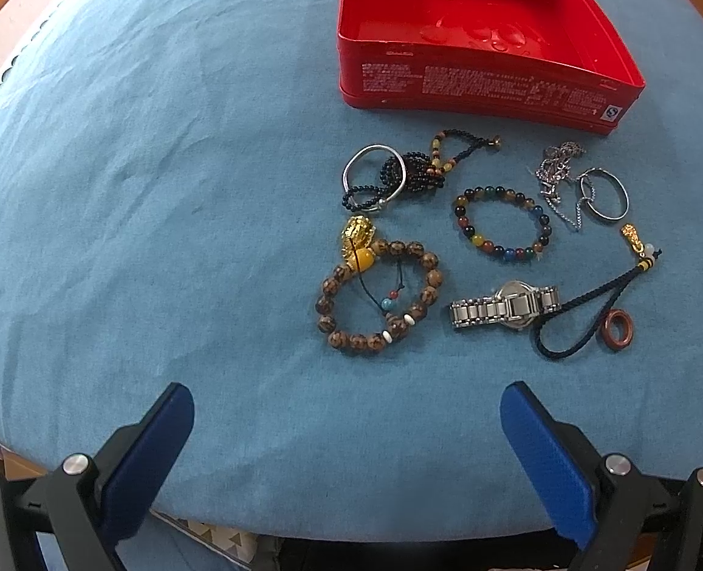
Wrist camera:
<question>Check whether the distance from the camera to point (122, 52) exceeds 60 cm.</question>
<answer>no</answer>
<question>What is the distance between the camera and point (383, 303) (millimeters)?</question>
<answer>231 mm</answer>
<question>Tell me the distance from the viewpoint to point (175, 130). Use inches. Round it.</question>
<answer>11 in</answer>
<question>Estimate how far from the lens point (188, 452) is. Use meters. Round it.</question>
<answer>0.21 m</answer>
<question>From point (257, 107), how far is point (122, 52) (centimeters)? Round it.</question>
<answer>24 cm</answer>
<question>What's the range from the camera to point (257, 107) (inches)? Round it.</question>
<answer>11 in</answer>
